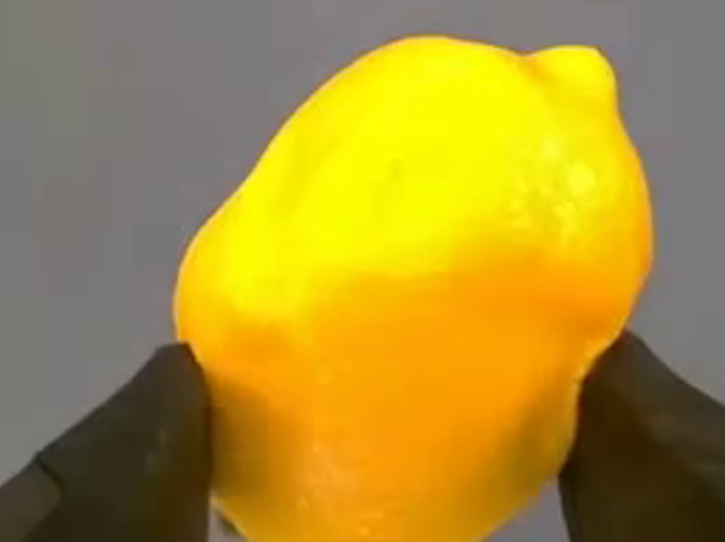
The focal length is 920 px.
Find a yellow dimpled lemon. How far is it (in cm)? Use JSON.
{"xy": [416, 266], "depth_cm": 9.0}
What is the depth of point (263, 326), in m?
0.096
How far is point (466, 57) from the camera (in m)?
0.098
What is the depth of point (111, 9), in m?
0.327
